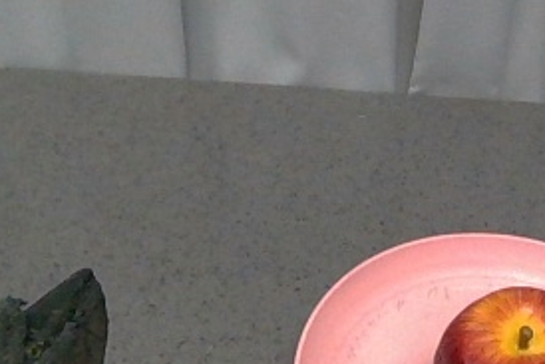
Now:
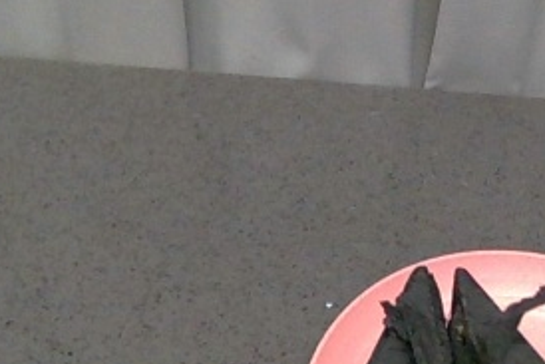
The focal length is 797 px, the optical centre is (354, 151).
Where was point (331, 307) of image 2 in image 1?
[321, 286]
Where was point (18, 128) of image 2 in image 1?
[28, 131]
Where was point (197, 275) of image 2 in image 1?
[198, 260]
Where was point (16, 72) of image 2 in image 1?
[24, 81]
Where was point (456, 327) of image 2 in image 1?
on the gripper
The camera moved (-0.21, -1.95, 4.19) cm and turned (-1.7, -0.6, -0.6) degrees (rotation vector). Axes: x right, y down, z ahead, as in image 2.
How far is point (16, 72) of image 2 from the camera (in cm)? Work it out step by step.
In image 1: (24, 81)
Lens distortion: small
Without the rotation = (24, 81) rotated by (1.7, 0.6, 0.6) degrees = (34, 54)
Disparity in x = 34 - 16 = 18 px
Pixels from centre = 34 - 354 = -320 px
Depth = (focal length * move right - pixels from centre * move ahead) / disparity = (797 * (-0.21) - (-320) * 4.19) / 18 = (-167.37 - (-1340.8)) / 18 = 1173.43 / 18 = 65.2 cm
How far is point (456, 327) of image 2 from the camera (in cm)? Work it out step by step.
In image 1: it moves with the camera, so can't triangulate
Estimated depth ~ 8.7 cm
